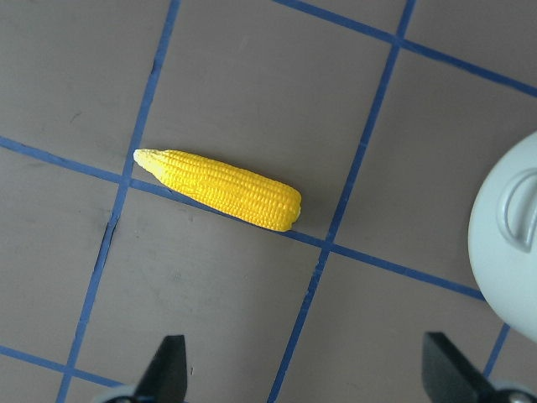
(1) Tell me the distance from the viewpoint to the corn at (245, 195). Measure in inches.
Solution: 15.6in
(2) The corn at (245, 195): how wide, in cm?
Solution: 4.6cm
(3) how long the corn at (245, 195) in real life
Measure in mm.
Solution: 184mm
